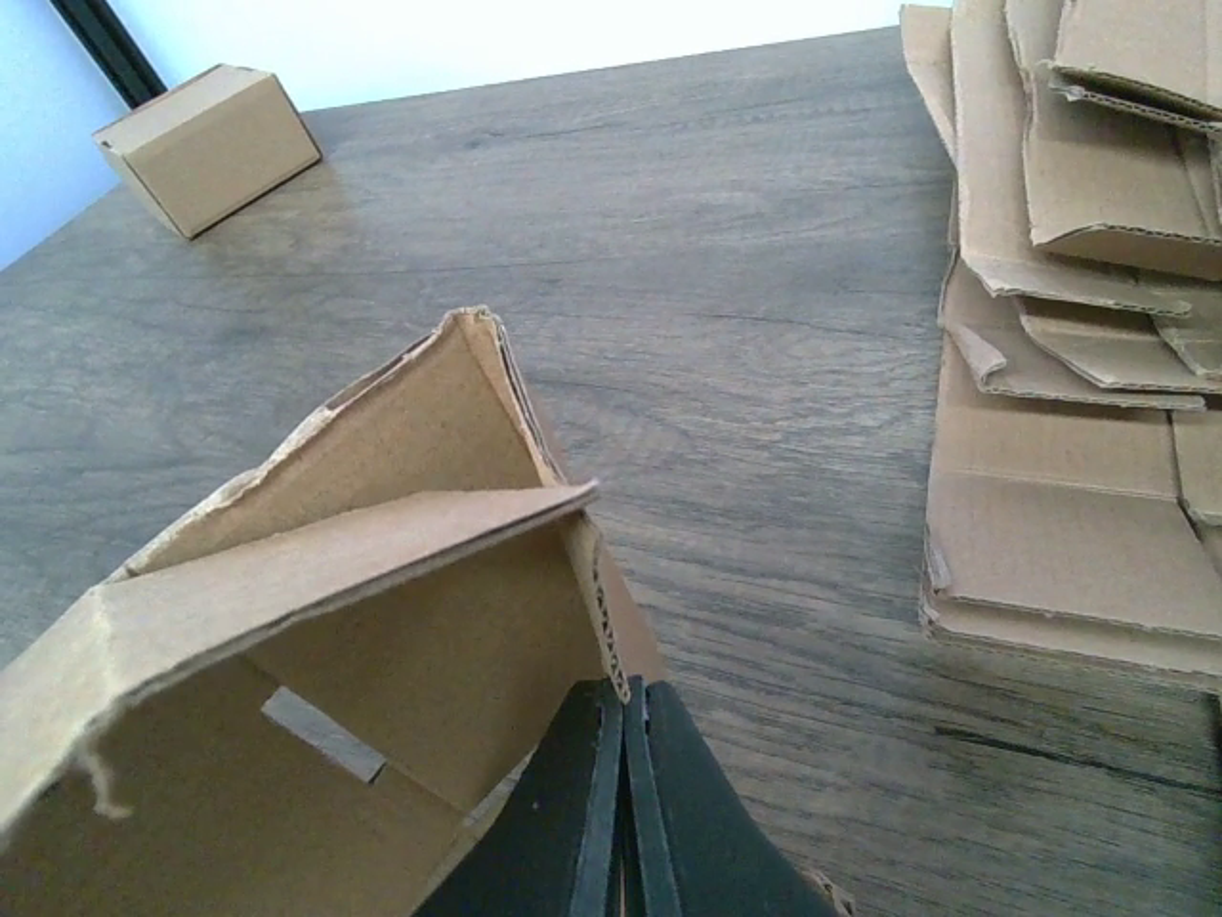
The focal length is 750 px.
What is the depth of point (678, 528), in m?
0.226
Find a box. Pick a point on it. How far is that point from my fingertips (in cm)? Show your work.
Where the fingertips would meet: pixel (619, 727), depth ~ 9.5 cm
Box: pixel (205, 148), depth ~ 48.1 cm
Ahead = object depth - fingertip depth = 48.1 - 9.5 = 38.6 cm
Right of the fingertips ~ -26.4 cm
Down from the fingertips ~ -23.7 cm
Total distance = sqrt(ahead**2 + right**2 + down**2) = sqrt(38.6**2 + (-26.4)**2 + (-23.7)**2) = 52.4 cm
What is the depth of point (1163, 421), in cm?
19.5
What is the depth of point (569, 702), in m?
0.085
